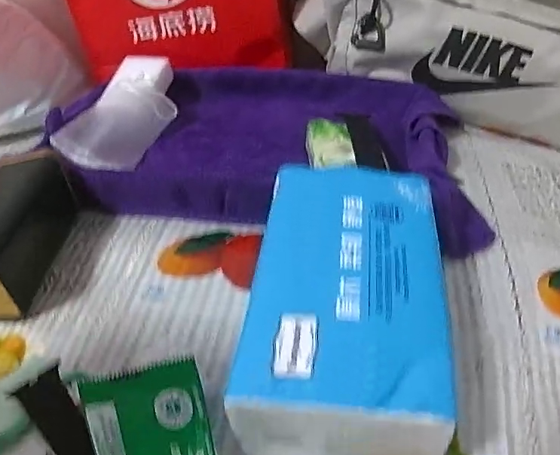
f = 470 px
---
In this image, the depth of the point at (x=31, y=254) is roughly 27.9 centimetres.
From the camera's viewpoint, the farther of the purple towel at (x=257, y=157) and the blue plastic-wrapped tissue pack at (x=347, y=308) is the purple towel.
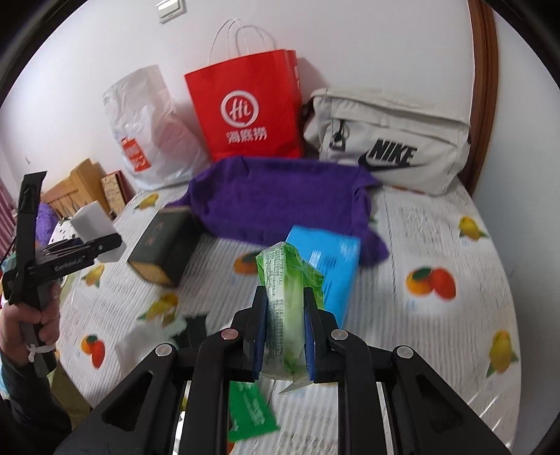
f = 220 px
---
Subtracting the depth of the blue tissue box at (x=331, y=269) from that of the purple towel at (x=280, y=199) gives 18.0 centimetres.
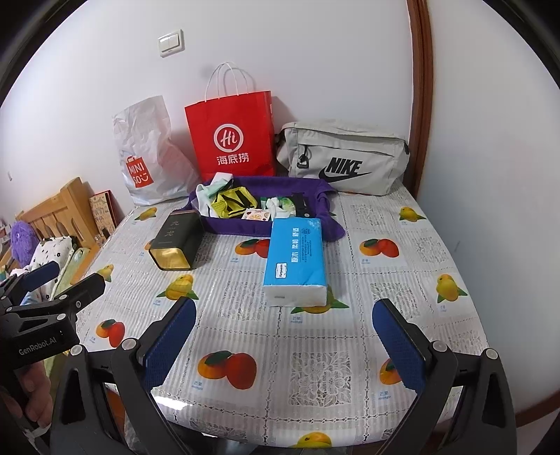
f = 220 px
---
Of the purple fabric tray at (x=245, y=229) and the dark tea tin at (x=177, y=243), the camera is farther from the purple fabric tray.
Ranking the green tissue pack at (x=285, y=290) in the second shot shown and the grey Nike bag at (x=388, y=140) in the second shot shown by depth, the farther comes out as the grey Nike bag.
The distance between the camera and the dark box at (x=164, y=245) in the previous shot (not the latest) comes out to 27.8 centimetres.
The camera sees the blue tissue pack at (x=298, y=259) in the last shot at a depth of 31.6 centimetres.
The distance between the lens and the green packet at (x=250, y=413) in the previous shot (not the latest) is 16.7 centimetres.
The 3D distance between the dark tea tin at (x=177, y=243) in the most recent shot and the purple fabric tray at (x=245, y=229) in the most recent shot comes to 14.8 centimetres.
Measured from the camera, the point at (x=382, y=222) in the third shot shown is 46.5 centimetres away.
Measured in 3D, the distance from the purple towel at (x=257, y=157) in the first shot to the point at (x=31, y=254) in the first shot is 19.4 centimetres.
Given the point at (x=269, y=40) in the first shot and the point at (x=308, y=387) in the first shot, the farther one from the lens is the point at (x=269, y=40) in the first shot.
